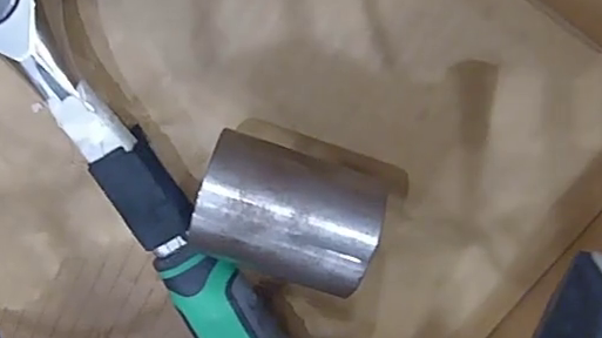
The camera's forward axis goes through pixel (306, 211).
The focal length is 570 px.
Q: Estimate the camera-relative 3D coordinates of the metal cylinder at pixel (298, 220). Units: centimeters. Axes: x right, y up, z backward.
A: [0.1, 0.3, -15.9]
